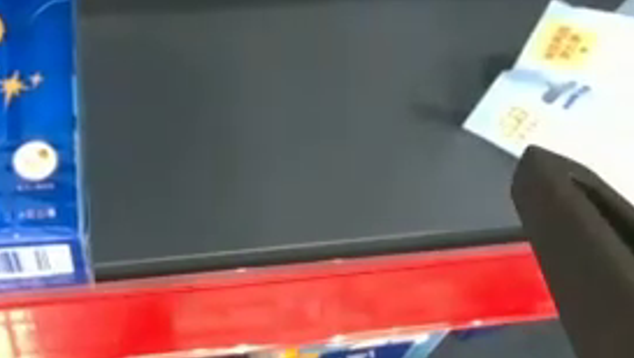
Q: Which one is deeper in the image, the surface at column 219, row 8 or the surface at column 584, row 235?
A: The surface at column 219, row 8
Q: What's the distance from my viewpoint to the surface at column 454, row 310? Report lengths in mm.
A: 359 millimetres
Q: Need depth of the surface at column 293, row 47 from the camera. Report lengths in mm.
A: 395 millimetres
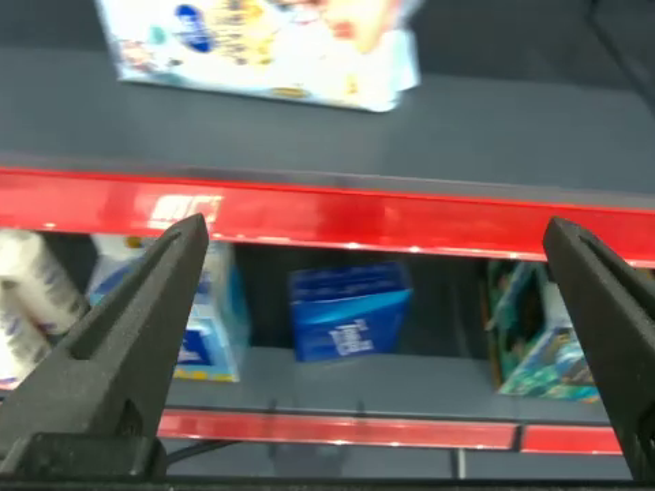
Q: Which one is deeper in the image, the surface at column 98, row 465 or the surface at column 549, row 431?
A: The surface at column 549, row 431
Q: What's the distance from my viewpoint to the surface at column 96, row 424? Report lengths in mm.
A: 70 millimetres
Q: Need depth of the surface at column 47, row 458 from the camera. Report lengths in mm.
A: 62 millimetres
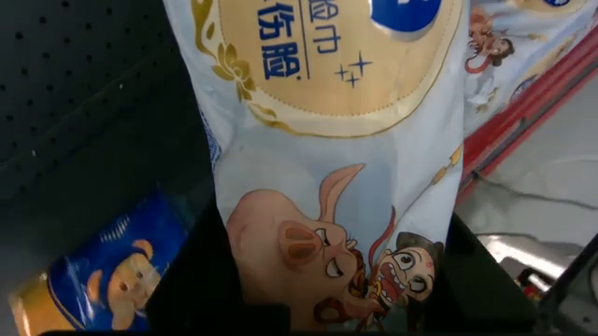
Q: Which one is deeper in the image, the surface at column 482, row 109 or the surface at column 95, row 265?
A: The surface at column 95, row 265
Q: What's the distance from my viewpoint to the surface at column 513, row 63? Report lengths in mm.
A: 212 millimetres
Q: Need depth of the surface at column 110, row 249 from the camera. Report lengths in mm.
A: 276 millimetres
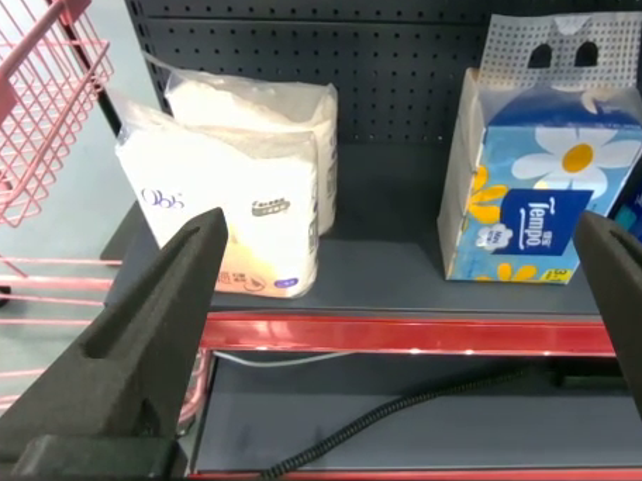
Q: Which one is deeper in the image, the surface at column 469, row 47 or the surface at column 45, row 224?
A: The surface at column 45, row 224
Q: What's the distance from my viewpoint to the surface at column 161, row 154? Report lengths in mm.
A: 398 millimetres
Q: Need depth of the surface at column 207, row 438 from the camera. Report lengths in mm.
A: 791 millimetres
